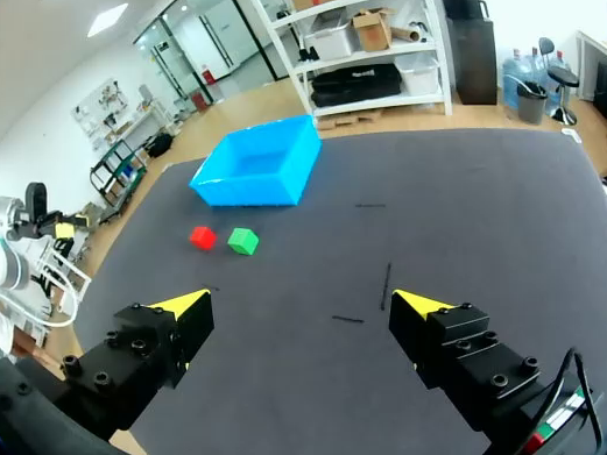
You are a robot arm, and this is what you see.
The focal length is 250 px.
Checking the spot at (x=196, y=116) against the spot at (x=451, y=253), the one with less depth is the spot at (x=451, y=253).
Of the spot at (x=387, y=148) and the spot at (x=297, y=363), the more distant from the viewpoint is the spot at (x=387, y=148).
The depth of the spot at (x=494, y=233) is 23.6 cm.
The segment joining the spot at (x=297, y=363) and the spot at (x=196, y=116) has a length of 485.0 cm.
Measured from the camera, the spot at (x=227, y=410) is 23.3 cm away.
Going straight from the spot at (x=494, y=233) to the spot at (x=387, y=148) covers 23.8 cm.
In camera coordinates, the spot at (x=399, y=96) has a depth of 152.3 cm.
